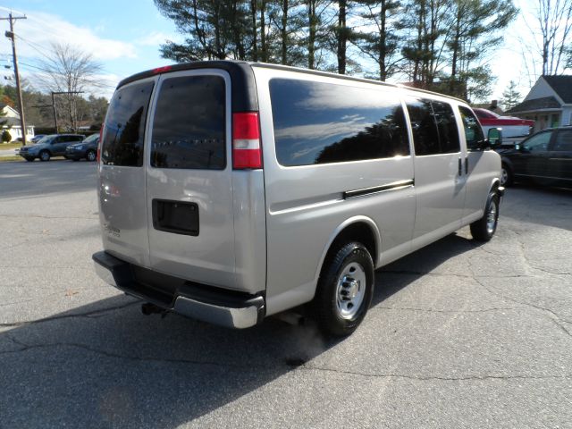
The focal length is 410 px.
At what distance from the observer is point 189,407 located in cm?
259

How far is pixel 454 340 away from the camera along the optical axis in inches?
135

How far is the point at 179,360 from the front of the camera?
3.14m

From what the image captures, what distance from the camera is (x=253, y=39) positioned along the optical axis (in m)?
21.5

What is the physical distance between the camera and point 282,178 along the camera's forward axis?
8.95 ft

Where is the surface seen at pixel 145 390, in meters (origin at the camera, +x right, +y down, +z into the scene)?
(-0.95, 1.18, 2.77)

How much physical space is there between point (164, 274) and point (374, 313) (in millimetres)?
2046

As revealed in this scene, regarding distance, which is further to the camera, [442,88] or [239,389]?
[442,88]

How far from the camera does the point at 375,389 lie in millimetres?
2793

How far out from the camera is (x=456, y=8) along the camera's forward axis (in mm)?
24078

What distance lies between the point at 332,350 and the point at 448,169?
2721mm

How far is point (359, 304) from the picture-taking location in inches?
143

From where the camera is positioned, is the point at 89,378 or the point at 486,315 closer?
the point at 89,378

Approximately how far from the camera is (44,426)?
2.41 metres

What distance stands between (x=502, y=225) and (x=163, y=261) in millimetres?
6740

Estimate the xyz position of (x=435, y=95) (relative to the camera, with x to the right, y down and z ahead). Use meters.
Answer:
(1.79, -1.43, 4.92)

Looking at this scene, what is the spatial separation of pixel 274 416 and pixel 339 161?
6.14 ft

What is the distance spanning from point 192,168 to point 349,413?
6.13 feet

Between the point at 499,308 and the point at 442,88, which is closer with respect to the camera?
the point at 499,308

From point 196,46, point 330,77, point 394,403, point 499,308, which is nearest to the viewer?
point 394,403

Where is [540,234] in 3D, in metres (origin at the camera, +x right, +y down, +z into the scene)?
(4.30, 0.34, 6.95)

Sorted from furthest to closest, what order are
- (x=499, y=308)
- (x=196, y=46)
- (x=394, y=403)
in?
(x=196, y=46) → (x=499, y=308) → (x=394, y=403)

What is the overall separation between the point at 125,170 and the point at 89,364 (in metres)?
1.49
